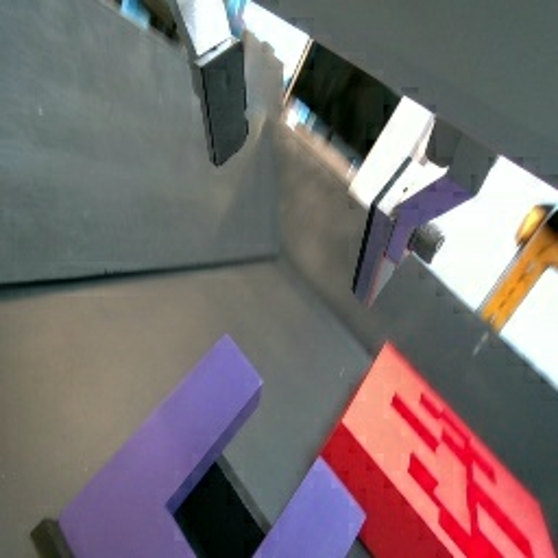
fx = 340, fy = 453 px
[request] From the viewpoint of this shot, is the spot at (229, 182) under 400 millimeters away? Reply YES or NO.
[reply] NO
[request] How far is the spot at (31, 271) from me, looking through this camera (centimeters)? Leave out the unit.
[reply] 25.6
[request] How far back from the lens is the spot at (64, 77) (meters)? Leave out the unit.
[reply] 0.294
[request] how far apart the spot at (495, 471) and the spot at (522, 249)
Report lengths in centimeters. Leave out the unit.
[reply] 27.8
